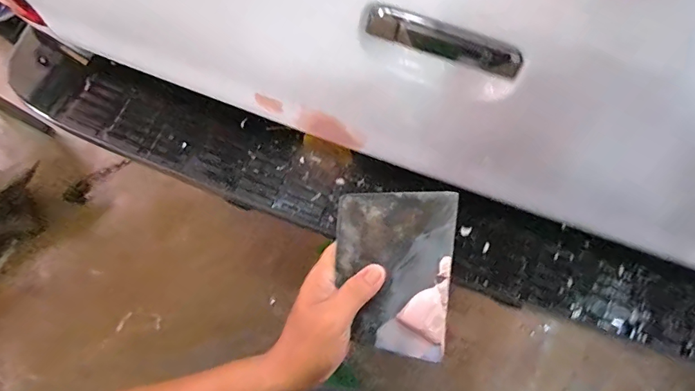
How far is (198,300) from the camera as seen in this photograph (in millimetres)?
1587

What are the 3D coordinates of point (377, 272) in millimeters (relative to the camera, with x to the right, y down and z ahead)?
(25, 65, 357)

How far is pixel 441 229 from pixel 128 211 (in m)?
1.597

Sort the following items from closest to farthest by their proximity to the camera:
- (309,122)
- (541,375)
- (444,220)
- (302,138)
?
(444,220), (309,122), (302,138), (541,375)

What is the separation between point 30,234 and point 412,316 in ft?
6.093

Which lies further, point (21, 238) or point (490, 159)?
point (21, 238)

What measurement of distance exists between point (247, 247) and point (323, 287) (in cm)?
131.0

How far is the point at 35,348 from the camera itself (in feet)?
5.160

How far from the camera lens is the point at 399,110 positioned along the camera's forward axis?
726 millimetres

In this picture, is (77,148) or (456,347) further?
(77,148)

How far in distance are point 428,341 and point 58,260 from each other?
167.1cm

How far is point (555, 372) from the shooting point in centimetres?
150.0

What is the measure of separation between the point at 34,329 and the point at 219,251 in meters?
0.731

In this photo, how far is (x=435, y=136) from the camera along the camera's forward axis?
76.1cm

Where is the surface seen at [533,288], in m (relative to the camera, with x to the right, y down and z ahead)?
(0.337, 0.168, 0.767)

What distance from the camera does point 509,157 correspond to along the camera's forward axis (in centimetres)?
76.5

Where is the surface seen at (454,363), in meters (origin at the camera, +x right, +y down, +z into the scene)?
(0.379, 0.597, 1.512)

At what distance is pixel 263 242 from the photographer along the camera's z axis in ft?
5.304

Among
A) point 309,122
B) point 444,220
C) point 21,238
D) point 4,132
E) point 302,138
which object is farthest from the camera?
point 4,132

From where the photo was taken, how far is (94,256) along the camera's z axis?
1.587 meters

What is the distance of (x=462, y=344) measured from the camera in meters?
1.535

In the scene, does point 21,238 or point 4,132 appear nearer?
point 21,238

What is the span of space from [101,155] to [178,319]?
2.604 ft
